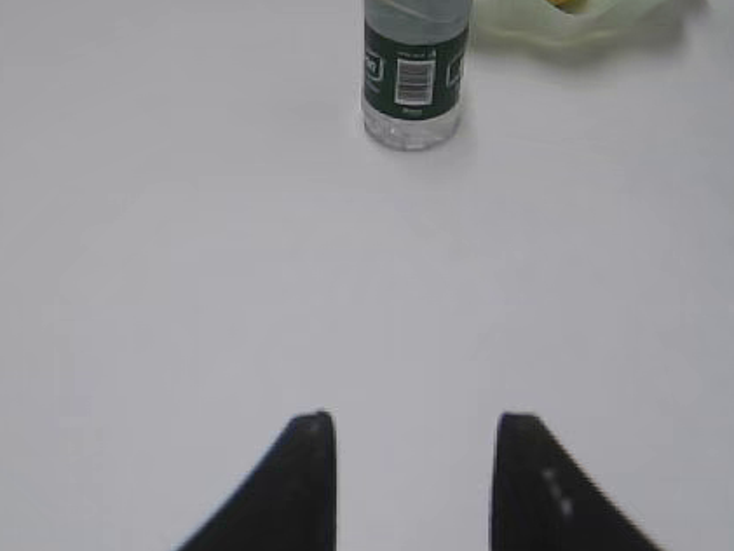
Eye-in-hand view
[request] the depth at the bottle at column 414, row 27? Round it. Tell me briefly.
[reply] The bottle at column 414, row 27 lies at roughly 44 centimetres from the camera.
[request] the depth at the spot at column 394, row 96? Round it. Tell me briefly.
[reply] The spot at column 394, row 96 lies at roughly 47 centimetres from the camera.
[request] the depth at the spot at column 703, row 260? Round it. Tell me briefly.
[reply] The spot at column 703, row 260 lies at roughly 45 centimetres from the camera.
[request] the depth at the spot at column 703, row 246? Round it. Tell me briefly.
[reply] The spot at column 703, row 246 lies at roughly 46 centimetres from the camera.
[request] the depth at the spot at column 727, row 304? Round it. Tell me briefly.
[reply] The spot at column 727, row 304 lies at roughly 43 centimetres from the camera.
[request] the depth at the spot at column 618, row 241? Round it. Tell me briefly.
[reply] The spot at column 618, row 241 lies at roughly 46 centimetres from the camera.
